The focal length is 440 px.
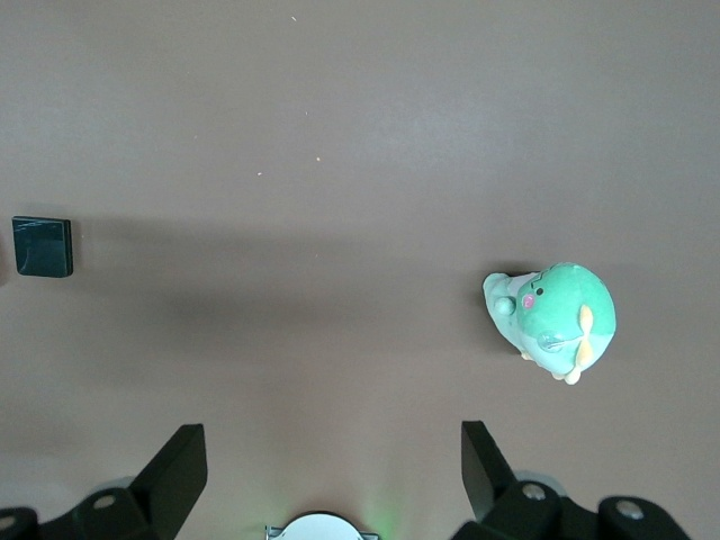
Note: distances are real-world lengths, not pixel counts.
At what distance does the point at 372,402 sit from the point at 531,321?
294mm

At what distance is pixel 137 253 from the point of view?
2.044 ft

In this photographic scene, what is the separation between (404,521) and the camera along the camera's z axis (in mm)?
714

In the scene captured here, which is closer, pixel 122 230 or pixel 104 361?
pixel 122 230

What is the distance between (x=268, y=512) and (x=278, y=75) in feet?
2.209

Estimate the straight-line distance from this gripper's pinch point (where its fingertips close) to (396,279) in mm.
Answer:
464

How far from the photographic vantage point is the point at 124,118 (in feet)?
1.908

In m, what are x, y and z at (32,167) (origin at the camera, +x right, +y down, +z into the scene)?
(-0.460, -0.146, 0.599)

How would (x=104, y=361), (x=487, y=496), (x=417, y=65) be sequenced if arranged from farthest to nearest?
(x=104, y=361) > (x=417, y=65) > (x=487, y=496)

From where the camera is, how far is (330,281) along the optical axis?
625mm

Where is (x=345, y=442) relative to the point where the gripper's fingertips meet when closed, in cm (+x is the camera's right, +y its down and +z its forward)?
(-1.6, 20.9, 51.9)

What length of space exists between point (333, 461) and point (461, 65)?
609 mm

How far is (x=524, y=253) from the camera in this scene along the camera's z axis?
60.8 cm

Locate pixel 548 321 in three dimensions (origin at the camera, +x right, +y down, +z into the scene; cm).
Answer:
(19.6, 5.2, 45.8)

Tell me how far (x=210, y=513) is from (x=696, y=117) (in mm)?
930

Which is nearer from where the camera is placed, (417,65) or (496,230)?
(417,65)

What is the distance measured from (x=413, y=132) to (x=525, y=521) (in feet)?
1.767

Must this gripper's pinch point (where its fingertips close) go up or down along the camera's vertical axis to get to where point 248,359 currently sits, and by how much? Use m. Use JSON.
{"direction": "down", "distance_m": 0.072}

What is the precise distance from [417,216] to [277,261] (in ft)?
0.682

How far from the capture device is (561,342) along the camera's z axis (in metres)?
0.454

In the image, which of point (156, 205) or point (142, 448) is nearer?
point (156, 205)

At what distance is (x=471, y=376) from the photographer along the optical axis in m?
0.652

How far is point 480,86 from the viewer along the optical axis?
0.561m

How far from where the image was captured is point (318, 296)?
63.0 cm

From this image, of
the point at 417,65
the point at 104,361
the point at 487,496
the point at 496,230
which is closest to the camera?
the point at 487,496

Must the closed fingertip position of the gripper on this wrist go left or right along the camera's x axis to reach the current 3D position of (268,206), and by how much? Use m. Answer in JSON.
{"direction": "left", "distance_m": 0.120}

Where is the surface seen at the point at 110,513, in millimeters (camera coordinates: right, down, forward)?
(-58, 55, 99)
